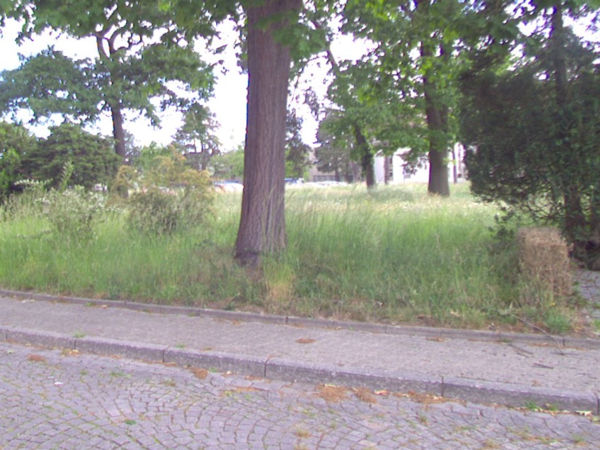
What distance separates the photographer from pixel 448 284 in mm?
7650

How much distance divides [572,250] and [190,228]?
6.33 metres

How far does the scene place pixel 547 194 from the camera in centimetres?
1023

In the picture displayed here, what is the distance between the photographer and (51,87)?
26.3 metres

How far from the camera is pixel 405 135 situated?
34250 mm

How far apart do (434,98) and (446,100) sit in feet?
3.98

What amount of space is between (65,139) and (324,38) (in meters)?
15.5

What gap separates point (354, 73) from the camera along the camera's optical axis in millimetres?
34987

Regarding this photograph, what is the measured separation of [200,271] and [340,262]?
74.7 inches

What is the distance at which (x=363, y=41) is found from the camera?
10507 millimetres

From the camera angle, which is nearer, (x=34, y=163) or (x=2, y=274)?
(x=2, y=274)

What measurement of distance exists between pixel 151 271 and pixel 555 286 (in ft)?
15.7

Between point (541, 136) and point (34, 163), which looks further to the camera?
point (34, 163)

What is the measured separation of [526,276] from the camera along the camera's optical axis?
8325 millimetres

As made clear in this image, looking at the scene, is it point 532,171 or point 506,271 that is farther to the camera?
point 532,171

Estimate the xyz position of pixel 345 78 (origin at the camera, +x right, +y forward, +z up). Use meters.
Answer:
(2.73, 40.53, 8.98)

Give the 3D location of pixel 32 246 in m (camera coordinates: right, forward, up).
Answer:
(-3.94, 8.81, -0.34)

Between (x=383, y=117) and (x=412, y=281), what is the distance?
25.6 m

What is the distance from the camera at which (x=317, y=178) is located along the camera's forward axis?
908 cm

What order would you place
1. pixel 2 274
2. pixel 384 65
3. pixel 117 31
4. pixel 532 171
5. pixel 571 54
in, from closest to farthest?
pixel 117 31
pixel 2 274
pixel 571 54
pixel 532 171
pixel 384 65

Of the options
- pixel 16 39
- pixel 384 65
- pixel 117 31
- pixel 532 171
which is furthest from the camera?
pixel 384 65

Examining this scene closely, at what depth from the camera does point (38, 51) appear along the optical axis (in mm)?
26508

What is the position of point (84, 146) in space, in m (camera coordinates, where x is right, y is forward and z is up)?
(-6.90, 19.24, 2.44)
